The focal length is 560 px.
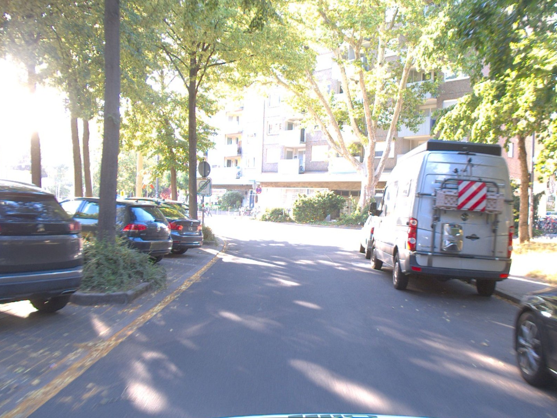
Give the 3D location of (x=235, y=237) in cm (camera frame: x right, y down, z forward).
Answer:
(-194, 123, 2544)

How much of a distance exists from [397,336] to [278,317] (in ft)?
5.71

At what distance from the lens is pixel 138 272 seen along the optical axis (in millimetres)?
10107

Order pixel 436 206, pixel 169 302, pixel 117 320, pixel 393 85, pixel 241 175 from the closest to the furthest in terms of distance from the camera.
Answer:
pixel 117 320
pixel 169 302
pixel 436 206
pixel 393 85
pixel 241 175

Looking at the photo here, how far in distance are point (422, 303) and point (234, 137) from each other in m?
67.0

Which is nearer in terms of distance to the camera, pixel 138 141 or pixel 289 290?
pixel 289 290

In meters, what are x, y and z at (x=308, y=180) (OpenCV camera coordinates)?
(2.82, -2.56, 52.37)

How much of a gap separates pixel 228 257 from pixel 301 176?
36.9m

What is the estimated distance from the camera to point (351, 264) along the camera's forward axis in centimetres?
1514

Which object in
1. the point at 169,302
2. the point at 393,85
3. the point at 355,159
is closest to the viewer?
the point at 169,302

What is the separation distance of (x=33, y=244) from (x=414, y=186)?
266 inches

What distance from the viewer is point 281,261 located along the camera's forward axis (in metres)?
15.6

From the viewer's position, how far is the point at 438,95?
1488 inches

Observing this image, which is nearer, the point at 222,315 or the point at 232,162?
the point at 222,315

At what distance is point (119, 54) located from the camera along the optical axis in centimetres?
989

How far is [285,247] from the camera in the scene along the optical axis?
20375 mm

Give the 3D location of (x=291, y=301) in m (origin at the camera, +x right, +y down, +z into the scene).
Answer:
(0.22, 1.44, 9.19)

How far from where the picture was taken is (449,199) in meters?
9.78

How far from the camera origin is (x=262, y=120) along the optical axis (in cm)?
5983

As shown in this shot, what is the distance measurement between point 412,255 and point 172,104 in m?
24.0

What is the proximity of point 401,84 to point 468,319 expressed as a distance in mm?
30665

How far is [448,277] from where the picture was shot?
35.6 feet
